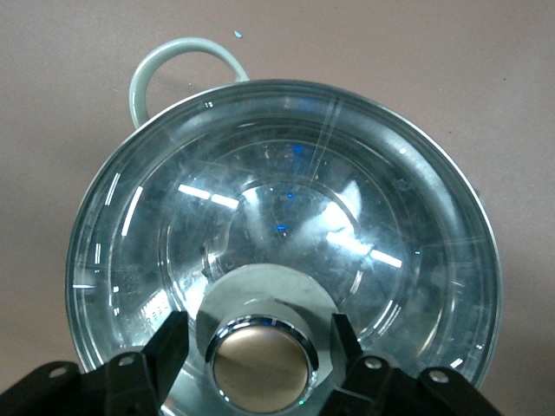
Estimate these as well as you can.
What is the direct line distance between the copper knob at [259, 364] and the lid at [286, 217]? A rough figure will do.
Roughly 16 cm.
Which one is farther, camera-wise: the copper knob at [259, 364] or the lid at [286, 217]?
The lid.
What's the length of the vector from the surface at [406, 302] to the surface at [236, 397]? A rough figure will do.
Roughly 15 cm.
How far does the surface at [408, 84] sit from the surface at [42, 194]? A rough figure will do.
Roughly 36 cm.
